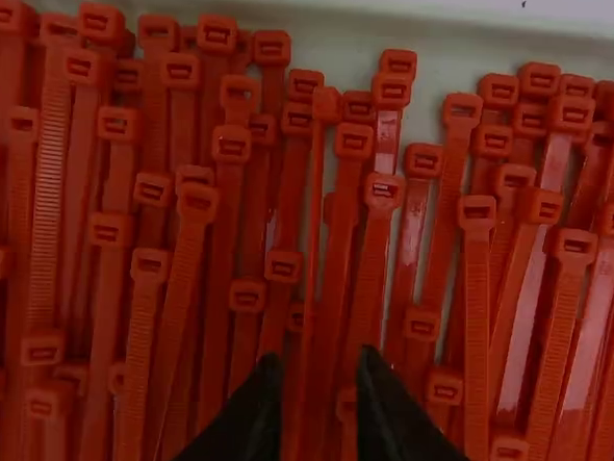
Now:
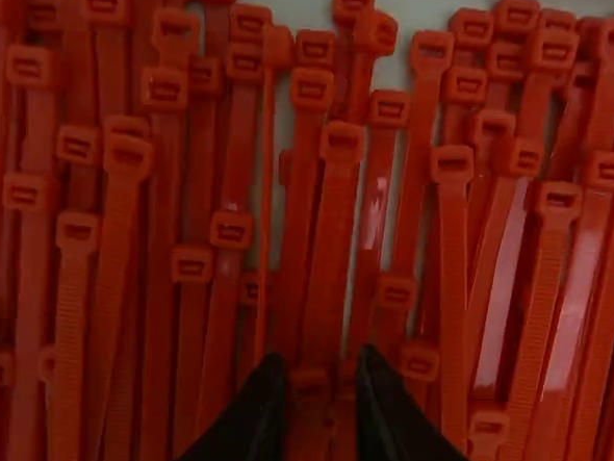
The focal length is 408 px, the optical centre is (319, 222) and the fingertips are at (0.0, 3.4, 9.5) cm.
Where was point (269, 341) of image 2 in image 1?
[311, 366]
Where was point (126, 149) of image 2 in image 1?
[197, 196]
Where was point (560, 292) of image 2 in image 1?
[576, 329]
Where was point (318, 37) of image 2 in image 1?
[363, 97]
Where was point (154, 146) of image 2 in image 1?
[219, 193]
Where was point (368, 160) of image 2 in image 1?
[404, 207]
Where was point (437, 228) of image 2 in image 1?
[463, 269]
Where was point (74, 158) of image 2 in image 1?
[148, 200]
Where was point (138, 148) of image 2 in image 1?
[208, 195]
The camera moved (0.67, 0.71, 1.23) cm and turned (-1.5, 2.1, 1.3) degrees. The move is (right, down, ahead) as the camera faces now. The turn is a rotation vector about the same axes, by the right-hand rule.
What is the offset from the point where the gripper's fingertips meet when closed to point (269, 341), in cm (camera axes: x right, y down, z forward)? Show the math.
In image 1: (311, 366)
Lens distortion: small
With the camera's turn undone = (311, 366) rotated by (1.5, -2.1, -1.3) degrees = (299, 355)
Shift in x = 299 - 269 = 30 px
Pixels from centre = 299 - 319 = -20 px
Depth = (focal length * move right - pixels from centre * move ahead) / shift = (408 * 0.67 - (-20) * 1.23) / 30 = (273.36 - (-24.6)) / 30 = 297.96 / 30 = 9.9 cm
Right of the camera = (x - centre x) * depth / focal length = (269 - 319) * 9.9 / 408 = -1.2 cm
Down from the camera = (y - centre y) * depth / focal length = (341 - 222) * 9.9 / 408 = 2.9 cm
Offset = (right, down, depth) - fingertips = (-1.2, 2.9, 9.9) - (0.0, 3.4, 9.5) = (-1.2, -0.5, 0.4) cm
Is that point where the fingertips would close? maybe
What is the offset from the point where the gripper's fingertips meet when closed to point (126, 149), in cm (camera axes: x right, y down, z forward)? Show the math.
In image 1: (197, 196)
Lens distortion: small
With the camera's turn undone = (197, 196) rotated by (1.5, -2.1, -1.3) degrees = (180, 188)
Shift in x = 180 - 126 = 54 px
Pixels from centre = 180 - 319 = -139 px
Depth = (focal length * move right - pixels from centre * move ahead) / shift = (408 * 0.67 - (-139) * 1.23) / 54 = (273.36 - (-170.97)) / 54 = 444.33 / 54 = 8.2 cm
Right of the camera = (x - centre x) * depth / focal length = (126 - 319) * 8.2 / 408 = -3.9 cm
Down from the camera = (y - centre y) * depth / focal length = (149 - 222) * 8.2 / 408 = -1.5 cm
Offset = (right, down, depth) - fingertips = (-3.9, -1.5, 8.2) - (0.0, 3.4, 9.5) = (-3.9, -4.9, -1.3) cm
Is that point where the fingertips would close? no
